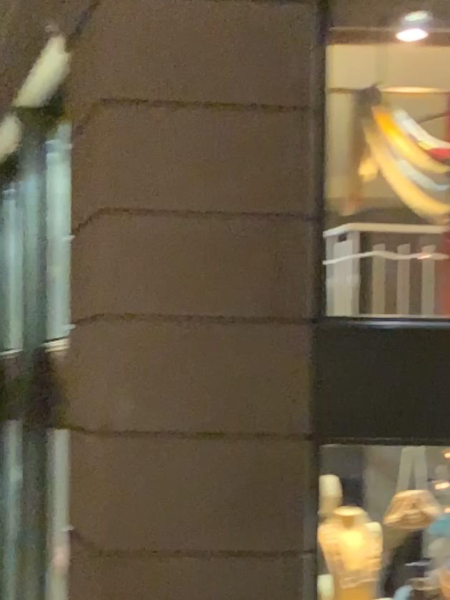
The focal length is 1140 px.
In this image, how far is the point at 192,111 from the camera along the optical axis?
181 inches

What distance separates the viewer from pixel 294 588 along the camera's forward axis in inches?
175

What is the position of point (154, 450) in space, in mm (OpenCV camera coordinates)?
(-277, 591, 4495)

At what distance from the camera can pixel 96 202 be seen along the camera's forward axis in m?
4.61

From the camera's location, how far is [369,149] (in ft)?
16.2

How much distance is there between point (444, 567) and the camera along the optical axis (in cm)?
477

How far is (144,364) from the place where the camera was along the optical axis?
14.8ft

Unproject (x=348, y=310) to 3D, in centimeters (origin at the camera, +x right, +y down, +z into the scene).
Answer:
(51, 4, 470)

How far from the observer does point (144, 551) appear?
4.47 m

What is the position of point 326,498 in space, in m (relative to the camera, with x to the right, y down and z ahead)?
(0.42, 0.82, 4.68)

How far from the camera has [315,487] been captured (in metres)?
4.63

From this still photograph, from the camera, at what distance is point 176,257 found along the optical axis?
15.0ft
